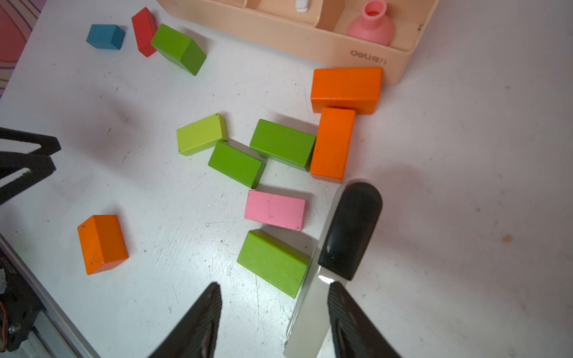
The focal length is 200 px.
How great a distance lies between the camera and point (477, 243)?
16.5 cm

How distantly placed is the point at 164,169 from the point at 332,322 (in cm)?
25.2

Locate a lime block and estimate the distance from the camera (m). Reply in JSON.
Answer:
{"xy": [201, 133], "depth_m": 0.236}

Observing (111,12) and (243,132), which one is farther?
(111,12)

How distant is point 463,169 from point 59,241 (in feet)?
1.655

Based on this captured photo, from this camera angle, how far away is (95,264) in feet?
0.778

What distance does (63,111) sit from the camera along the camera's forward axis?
0.335m

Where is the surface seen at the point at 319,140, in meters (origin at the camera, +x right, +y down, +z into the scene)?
(0.039, -0.033, 0.185)

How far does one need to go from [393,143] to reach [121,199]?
1.111 ft

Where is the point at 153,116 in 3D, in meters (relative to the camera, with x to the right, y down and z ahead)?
(-0.173, -0.081, 0.279)

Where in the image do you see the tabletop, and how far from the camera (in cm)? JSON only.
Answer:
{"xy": [465, 155], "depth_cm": 17.6}

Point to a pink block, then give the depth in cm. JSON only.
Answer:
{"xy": [275, 209], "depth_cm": 20.0}

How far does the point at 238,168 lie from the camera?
217 millimetres

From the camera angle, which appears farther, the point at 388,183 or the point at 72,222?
the point at 72,222

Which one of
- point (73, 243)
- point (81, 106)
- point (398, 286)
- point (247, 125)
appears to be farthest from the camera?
point (81, 106)

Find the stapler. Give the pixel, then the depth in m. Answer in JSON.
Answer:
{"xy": [350, 229], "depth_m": 0.140}

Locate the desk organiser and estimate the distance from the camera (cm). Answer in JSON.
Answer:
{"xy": [309, 46], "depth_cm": 20.0}

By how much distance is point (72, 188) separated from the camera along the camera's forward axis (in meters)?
0.301

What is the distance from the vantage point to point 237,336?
0.206 metres

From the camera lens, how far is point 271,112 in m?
0.233

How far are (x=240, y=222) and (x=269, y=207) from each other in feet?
0.143

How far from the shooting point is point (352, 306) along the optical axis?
75 mm

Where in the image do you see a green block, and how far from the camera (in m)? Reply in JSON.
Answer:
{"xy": [272, 263], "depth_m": 0.181}
